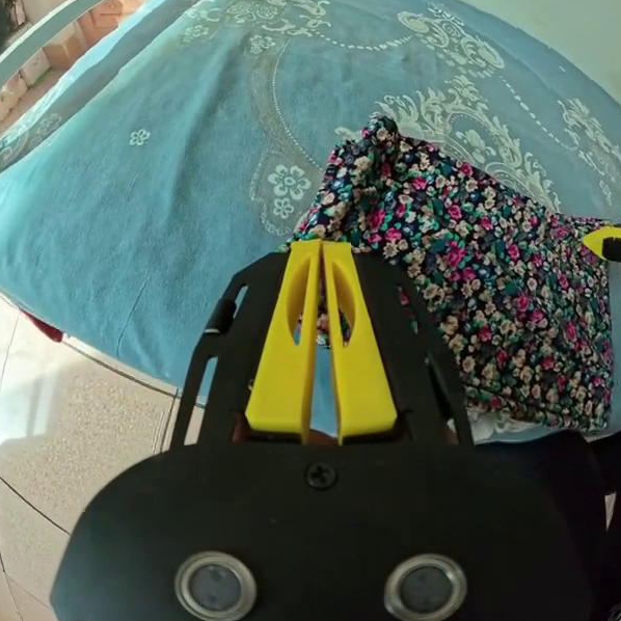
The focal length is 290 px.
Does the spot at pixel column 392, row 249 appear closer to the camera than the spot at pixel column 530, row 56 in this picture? yes
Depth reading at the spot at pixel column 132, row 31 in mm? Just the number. 343
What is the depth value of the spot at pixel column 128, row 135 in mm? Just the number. 299
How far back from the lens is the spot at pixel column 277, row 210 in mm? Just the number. 301
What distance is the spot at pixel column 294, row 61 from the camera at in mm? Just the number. 359
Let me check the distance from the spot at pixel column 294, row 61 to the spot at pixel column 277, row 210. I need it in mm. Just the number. 294
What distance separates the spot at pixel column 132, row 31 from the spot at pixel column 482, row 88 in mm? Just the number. 733
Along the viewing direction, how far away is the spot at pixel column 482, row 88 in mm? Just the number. 403
